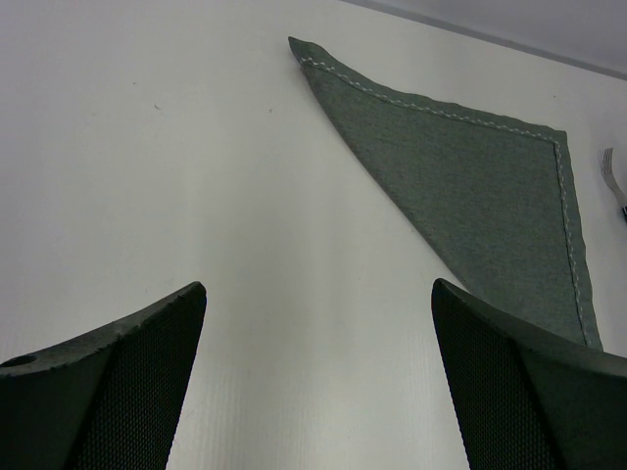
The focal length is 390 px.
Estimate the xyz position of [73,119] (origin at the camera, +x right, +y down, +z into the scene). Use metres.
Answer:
(-0.257, -0.123, 0.399)

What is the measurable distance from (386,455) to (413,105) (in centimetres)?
44.5

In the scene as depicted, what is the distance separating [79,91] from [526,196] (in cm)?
59.2

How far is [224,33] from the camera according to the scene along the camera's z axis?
0.482 m

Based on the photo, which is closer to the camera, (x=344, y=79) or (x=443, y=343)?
(x=443, y=343)

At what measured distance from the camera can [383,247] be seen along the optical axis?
0.470 m

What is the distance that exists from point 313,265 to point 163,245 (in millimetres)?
161

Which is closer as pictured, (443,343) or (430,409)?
(443,343)

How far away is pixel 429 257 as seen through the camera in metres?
0.487

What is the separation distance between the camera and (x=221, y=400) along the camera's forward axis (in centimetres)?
37.3

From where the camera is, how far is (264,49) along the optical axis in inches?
19.44

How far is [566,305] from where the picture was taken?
21.02 inches

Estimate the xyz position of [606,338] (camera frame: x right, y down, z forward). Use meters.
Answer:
(0.412, 0.145, 0.543)

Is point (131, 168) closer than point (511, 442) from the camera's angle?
No

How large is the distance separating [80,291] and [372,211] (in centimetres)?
32.6

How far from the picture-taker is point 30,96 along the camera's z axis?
15.46 inches

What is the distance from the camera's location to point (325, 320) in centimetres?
42.5

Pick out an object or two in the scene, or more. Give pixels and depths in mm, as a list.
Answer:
- napkin (480,166): 552 mm
